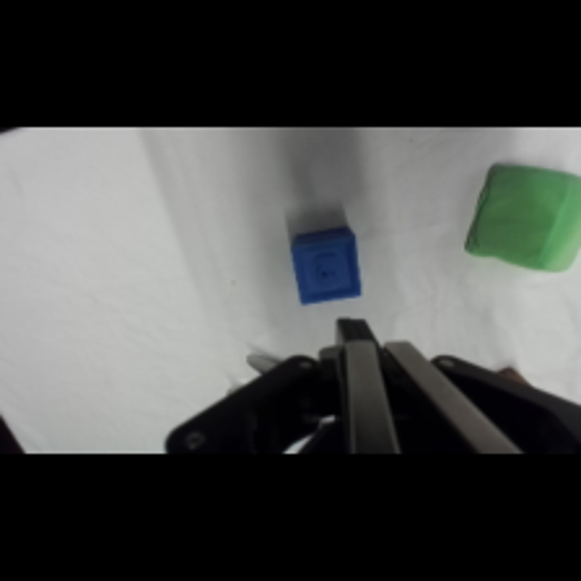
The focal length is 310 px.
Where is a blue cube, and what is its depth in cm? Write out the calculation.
Pixel: (325, 263)
Edges: (297, 270), (356, 261)
Apparent size = √((356 - 297)² + (270 - 261)²) = 60 px
True size ≈ 5.1 cm
Distance = focal length × true size / apparent size = 310 × 5.1 / 60 = 26.4 cm
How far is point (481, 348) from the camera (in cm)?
34.1
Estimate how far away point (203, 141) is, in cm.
28.8
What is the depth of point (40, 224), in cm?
32.2
